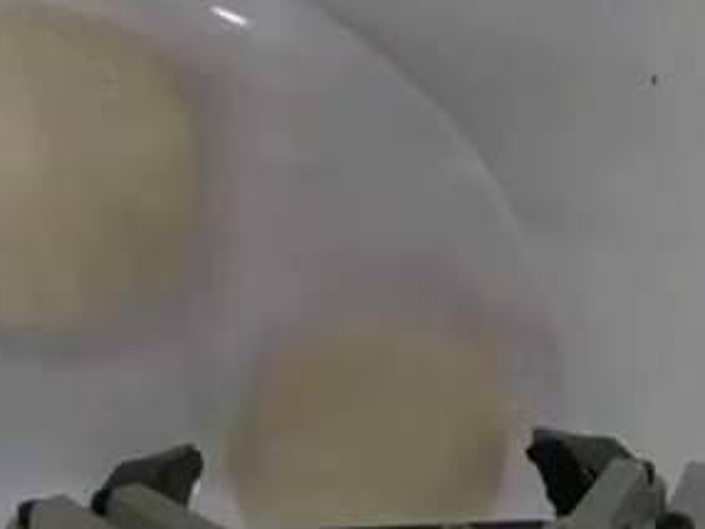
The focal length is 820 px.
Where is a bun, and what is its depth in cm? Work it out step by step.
Pixel: (369, 416)
Endpoints: (236, 425), (511, 414)
Size in the image = √((511 − 236)² + (425 − 414)²) = 275 px
True size ≈ 8.5 cm
Distance from the camera = focal length × true size / size in the image = 820 × 8.5 / 275 = 25.3 cm
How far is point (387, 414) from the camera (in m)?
0.236
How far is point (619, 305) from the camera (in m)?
0.275
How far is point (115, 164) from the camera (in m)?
0.211
